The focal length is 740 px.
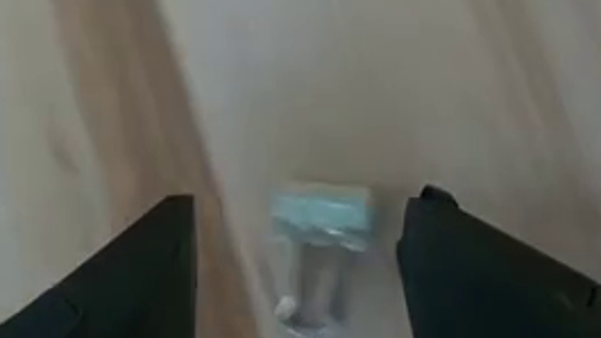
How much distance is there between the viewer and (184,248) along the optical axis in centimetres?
8.9

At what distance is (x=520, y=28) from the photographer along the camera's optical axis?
0.12 m

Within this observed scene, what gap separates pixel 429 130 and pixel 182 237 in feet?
0.16

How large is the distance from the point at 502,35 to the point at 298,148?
0.04 metres

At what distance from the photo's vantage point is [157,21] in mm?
122

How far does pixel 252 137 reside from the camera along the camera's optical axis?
0.400 feet

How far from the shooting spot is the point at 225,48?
122mm

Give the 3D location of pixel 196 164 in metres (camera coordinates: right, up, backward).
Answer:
(-0.018, 0.001, -0.122)

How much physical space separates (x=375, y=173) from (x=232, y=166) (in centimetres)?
2.3

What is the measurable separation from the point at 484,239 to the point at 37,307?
53 millimetres

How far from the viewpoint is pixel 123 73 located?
122 millimetres

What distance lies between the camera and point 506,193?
0.12 m

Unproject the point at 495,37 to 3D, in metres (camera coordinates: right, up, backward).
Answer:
(0.032, 0.022, -0.121)

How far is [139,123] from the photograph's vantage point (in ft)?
0.40

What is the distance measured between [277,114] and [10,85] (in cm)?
4.6

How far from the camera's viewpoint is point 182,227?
0.09 m

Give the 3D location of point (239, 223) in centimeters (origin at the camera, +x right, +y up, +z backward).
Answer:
(-1.0, -0.9, -12.2)
